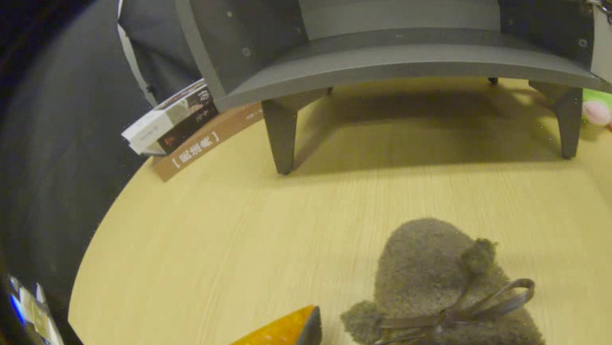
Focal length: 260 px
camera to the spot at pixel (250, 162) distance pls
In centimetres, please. 37.9
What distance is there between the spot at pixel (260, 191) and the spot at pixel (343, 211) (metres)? 0.117
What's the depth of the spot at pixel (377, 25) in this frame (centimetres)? 38.5
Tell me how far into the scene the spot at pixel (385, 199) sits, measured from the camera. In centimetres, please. 23.4
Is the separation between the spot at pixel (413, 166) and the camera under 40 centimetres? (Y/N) Y.
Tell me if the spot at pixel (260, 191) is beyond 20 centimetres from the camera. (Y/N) Y.
